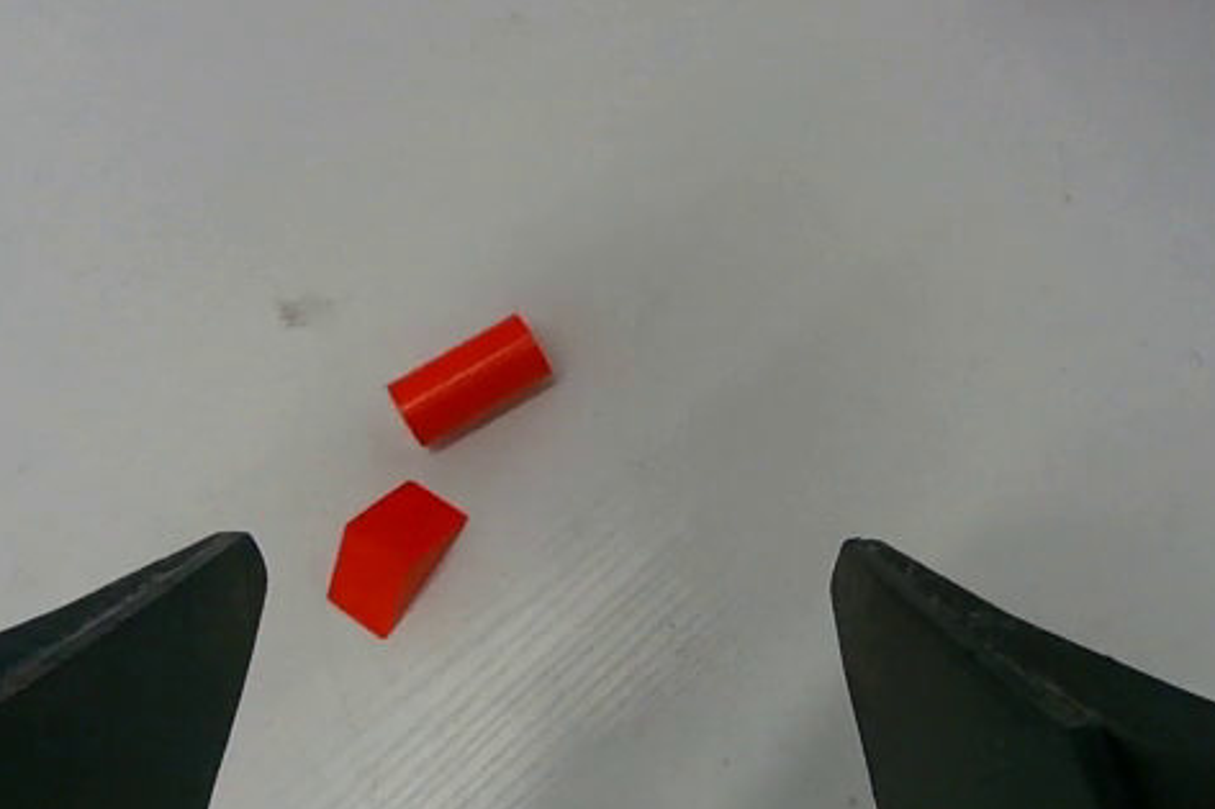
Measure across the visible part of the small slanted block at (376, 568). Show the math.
Physical span ≈ 4.7 cm
Edge pixels: (347, 611), (429, 490)
Apparent span = √((429 − 347)² + (611 − 490)²) = 146 px
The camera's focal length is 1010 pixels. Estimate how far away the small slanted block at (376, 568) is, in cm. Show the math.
Distance = focal length × physical span / apparent span = 1010 × 4.7 / 146 = 32.5 cm
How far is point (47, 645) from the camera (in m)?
0.10
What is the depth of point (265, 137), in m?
0.38
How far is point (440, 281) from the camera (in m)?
0.36
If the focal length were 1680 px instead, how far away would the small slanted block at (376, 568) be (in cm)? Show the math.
Distance = focal length × physical span / apparent span = 1680 × 4.7 / 146 = 54.1 cm
